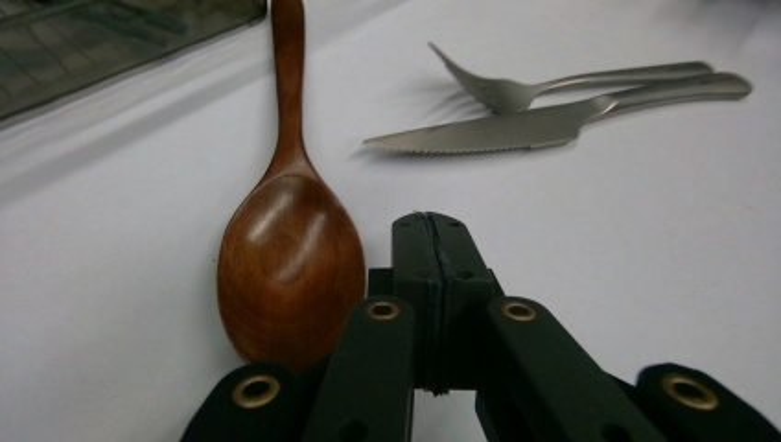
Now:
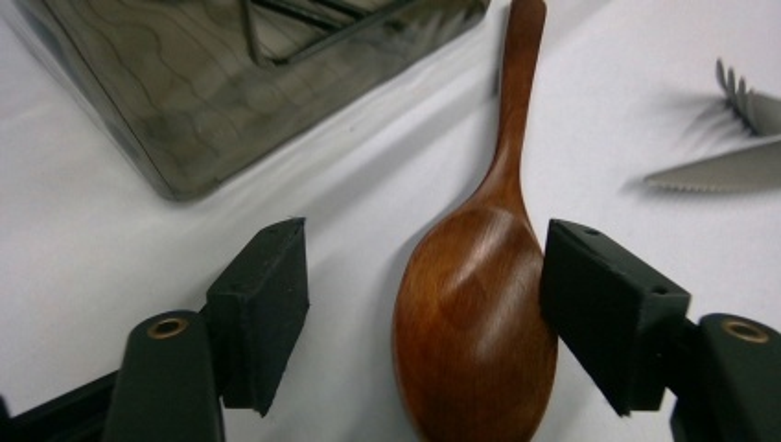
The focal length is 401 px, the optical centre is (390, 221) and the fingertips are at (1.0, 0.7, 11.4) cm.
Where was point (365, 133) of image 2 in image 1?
[115, 110]
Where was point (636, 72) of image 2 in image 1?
[400, 62]
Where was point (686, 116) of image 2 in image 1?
[436, 97]
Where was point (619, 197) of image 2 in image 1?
[348, 161]
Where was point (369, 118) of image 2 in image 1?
[122, 98]
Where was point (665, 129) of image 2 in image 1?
[413, 107]
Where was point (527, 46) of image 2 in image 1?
[295, 42]
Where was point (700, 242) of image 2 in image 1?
[415, 196]
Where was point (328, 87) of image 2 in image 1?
[78, 67]
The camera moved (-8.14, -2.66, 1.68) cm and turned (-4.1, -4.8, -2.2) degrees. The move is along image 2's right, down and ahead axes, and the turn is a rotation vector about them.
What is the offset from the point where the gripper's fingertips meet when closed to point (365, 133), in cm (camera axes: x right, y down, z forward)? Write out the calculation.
Same point in image 1: (115, 110)
Lens distortion: small
Corrected for the turn = (115, 110) rotated by (4.1, 4.8, 2.2) degrees = (161, 75)
Disparity in x = 161 − 365 = -204 px
Pixels from centre = 161 − 390 = -229 px
Depth = (focal length × move right − pixels from centre × move ahead) / disparity = (401 × (-8.14) − (-229) × 1.68) / (-204) = (-3264.14 − (-384.72)) / (-204) = -2879.42 / (-204) = 14.1 cm
Right of the camera = (x − centre x) × depth / focal length = (365 − 390) × 14.1 / 401 = -0.9 cm
Down from the camera = (y − centre y) × depth / focal length = (133 − 221) × 14.1 / 401 = -3.1 cm
Offset = (right, down, depth) − fingertips = (-0.9, -3.1, 14.1) − (1.0, 0.7, 11.4) = (-1.9, -3.8, 2.7) cm
If I closed now, would that point be between the fingertips? no
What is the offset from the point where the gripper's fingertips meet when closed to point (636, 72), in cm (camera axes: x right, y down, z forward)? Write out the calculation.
Same point in image 1: (400, 62)
Lens distortion: small
Corrected for the turn = (400, 62) rotated by (4.1, 4.8, 2.2) degrees = (442, 28)
Disparity in x = 442 − 636 = -194 px
Pixels from centre = 442 − 390 = 52 px
Depth = (focal length × move right − pixels from centre × move ahead) / disparity = (401 × (-8.14) − 52 × 1.68) / (-194) = (-3264.14 − 87.36) / (-194) = -3351.5 / (-194) = 17.3 cm
Right of the camera = (x − centre x) × depth / focal length = (636 − 390) × 17.3 / 401 = 10.6 cm
Down from the camera = (y − centre y) × depth / focal length = (72 − 221) × 17.3 / 401 = -6.4 cm
Offset = (right, down, depth) − fingertips = (10.6, -6.4, 17.3) − (1.0, 0.7, 11.4) = (9.6, -7.1, 5.9) cm
If I closed now, would that point be between the fingertips? no
